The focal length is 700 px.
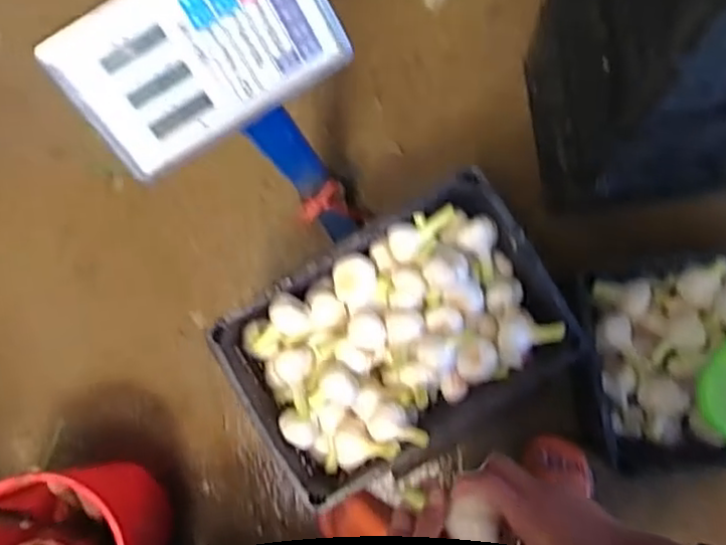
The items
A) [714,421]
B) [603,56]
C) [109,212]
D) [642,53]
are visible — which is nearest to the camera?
[642,53]

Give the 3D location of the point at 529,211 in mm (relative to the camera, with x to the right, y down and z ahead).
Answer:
(297, -108, 1252)

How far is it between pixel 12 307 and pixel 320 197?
667mm

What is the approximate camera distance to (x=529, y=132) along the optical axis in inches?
48.53

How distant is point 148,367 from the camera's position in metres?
1.28

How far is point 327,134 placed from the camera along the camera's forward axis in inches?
48.49

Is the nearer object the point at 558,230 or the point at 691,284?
the point at 691,284

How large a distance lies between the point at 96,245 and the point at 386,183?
21.90 inches

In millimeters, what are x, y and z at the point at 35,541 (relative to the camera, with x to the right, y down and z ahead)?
(-506, 416, 1085)

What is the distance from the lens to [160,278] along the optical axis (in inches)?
50.44

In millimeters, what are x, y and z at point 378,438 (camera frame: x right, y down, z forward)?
(21, 230, 968)

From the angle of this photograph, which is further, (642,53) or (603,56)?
(603,56)

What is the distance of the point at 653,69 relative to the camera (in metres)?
0.63

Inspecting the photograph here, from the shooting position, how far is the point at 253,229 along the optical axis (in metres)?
1.25

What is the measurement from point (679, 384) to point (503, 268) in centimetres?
28.4

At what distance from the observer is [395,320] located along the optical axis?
3.176ft

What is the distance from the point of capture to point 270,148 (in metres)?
0.89

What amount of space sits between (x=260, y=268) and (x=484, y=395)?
47.1 cm

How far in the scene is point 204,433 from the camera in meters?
1.25

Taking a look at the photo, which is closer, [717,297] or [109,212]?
[717,297]

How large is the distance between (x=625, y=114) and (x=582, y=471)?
617 millimetres

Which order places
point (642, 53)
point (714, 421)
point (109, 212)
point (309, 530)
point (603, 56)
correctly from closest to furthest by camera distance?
point (642, 53) < point (603, 56) < point (714, 421) < point (309, 530) < point (109, 212)

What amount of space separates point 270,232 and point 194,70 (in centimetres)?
65.0
